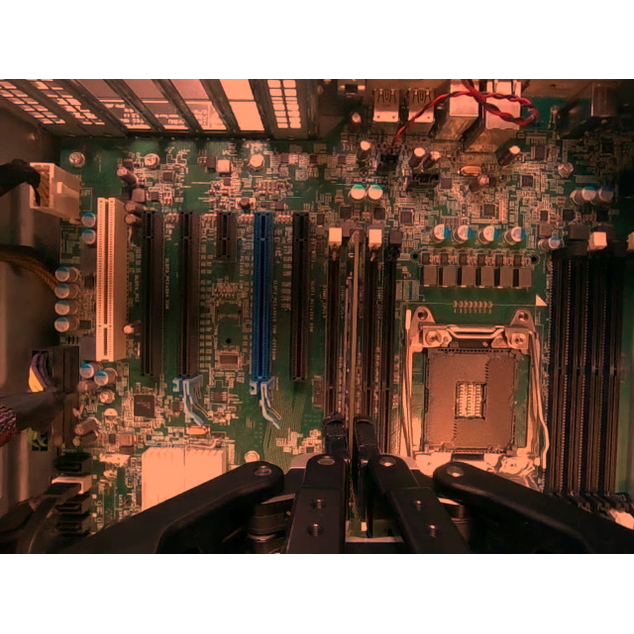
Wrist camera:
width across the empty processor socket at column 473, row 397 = 1.9in
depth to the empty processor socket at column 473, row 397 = 8.5in
